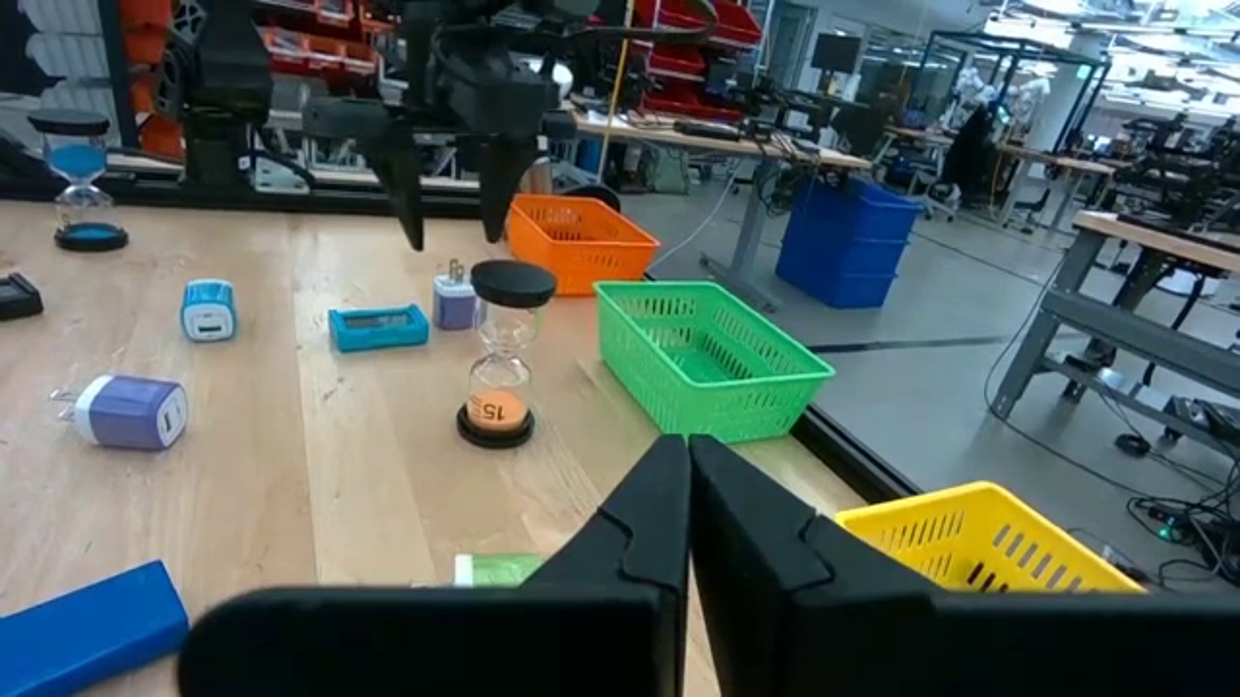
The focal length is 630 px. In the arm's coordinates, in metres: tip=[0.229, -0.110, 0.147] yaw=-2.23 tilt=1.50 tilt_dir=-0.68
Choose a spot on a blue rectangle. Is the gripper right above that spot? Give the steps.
Blue rectangle: at (97, 632)
Where the gripper would land: below the image
Offset right in the image ≈ -0.168 m
Offset up in the image ≈ 0.063 m
Image right, in the arm's axes = (cos(yaw), sin(yaw)) = (cos(-2.23), sin(-2.23)) = (-0.612, -0.790)
Image up, in the arm's axes = (-sin(yaw), cos(yaw)) = (0.790, -0.612)
Move = offset right × image right + offset up × image up = -0.168 × (-0.612, -0.790) + 0.063 × (0.790, -0.612) = (0.153, 0.094) m
Goal = tip + move = (0.229, -0.110) + (0.153, 0.094) = (0.382, -0.016) m
Distance to move = √(0.153² + 0.094²) = 0.180 m
Lined up (within 0.02 m)? 0.180 ≥ 0.02, so no
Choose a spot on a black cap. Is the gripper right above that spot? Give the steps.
Black cap: at (514, 283)
Where the gripper would land: below the image
Offset right in the image ≈ -0.059 m
Offset up in the image ≈ 0.231 m
Image right, in the arm's axes = (cos(yaw), sin(yaw)) = (cos(-2.23), sin(-2.23)) = (-0.612, -0.790)
Image up, in the arm's axes = (-sin(yaw), cos(yaw)) = (0.790, -0.612)
Move = offset right × image right + offset up × image up = -0.059 × (-0.612, -0.790) + 0.231 × (0.790, -0.612) = (0.219, -0.095) m
Goal = tip + move = (0.229, -0.110) + (0.219, -0.095) = (0.448, -0.205) m
Distance to move = √(0.219² + (-0.095)²) = 0.239 m
Lined up (within 0.02 m)? 0.239 ≥ 0.02, so no
